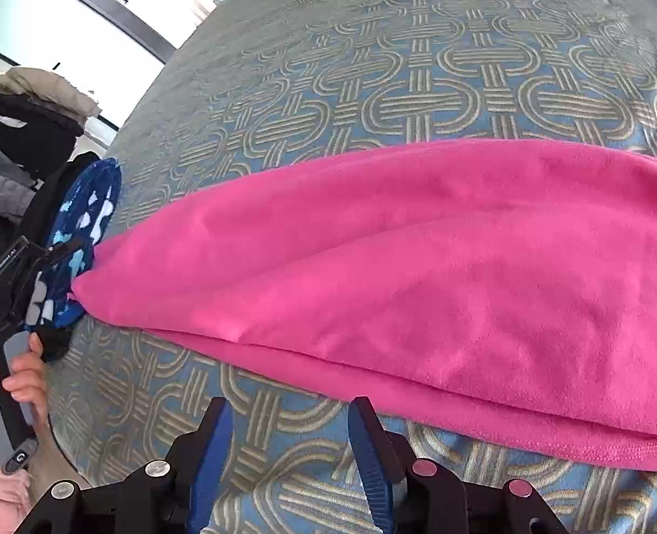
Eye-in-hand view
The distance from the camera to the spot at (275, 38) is 15.9 inches.
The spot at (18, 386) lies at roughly 5.5 inches from the camera.
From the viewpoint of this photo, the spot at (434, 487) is 2.5 inches away.
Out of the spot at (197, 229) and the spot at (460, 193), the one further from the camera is the spot at (197, 229).
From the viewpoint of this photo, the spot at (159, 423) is 7.7 inches away.
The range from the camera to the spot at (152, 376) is 8.5 inches.
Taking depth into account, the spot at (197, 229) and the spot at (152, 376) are 4.6 inches apart.
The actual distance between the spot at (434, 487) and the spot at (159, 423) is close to 8.0 inches.
